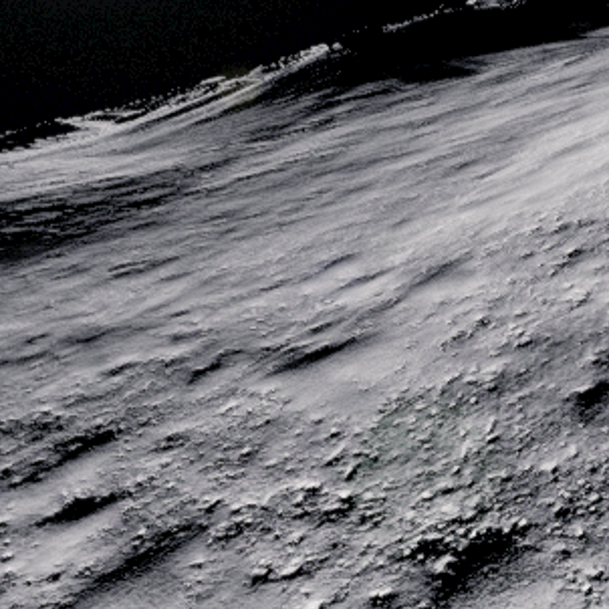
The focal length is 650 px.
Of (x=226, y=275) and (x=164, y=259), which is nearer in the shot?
(x=226, y=275)

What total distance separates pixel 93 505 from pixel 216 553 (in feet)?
5.27

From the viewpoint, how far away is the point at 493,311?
5788 millimetres

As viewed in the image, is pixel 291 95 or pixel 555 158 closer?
pixel 555 158

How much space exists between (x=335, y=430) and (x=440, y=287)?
2.32m

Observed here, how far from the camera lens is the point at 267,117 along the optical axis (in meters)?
26.3

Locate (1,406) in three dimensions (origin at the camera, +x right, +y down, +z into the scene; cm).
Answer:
(-370, 117, 811)

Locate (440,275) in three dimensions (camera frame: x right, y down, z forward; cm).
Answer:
(147, -37, 718)

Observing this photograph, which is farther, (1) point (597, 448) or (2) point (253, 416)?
(2) point (253, 416)

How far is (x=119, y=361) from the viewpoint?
8.23m

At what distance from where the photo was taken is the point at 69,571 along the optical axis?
191 inches

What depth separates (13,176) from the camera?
27.1 meters

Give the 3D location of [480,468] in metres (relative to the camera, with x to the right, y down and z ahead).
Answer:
(1.05, 0.93, 4.21)

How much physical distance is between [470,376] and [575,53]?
2091cm

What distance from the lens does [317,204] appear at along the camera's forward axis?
12.6m

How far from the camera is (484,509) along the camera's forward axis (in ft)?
12.9

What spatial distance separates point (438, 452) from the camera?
177 inches

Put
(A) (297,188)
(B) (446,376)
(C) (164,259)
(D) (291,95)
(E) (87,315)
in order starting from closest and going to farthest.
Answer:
(B) (446,376) < (E) (87,315) < (C) (164,259) < (A) (297,188) < (D) (291,95)

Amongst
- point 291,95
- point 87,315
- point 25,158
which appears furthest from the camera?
point 25,158

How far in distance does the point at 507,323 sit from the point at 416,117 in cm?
1454

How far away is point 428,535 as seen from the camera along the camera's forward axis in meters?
3.93

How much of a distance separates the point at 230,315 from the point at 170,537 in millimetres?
3982

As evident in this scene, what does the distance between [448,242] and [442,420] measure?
3.78 metres
